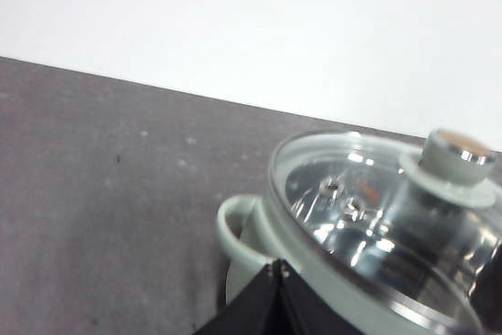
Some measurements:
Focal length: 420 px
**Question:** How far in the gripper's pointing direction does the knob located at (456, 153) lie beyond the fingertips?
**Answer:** Estimated 14.5 cm.

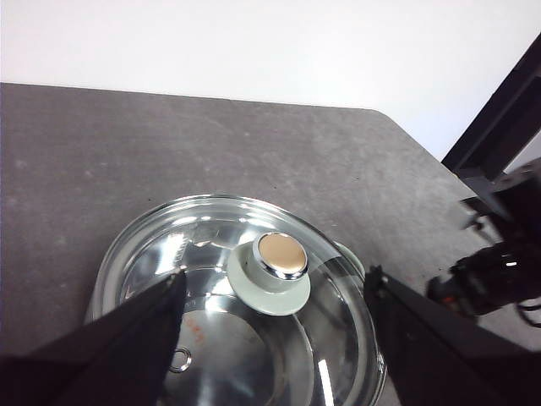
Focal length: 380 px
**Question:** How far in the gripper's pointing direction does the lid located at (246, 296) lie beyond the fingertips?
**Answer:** Estimated 12.0 cm.

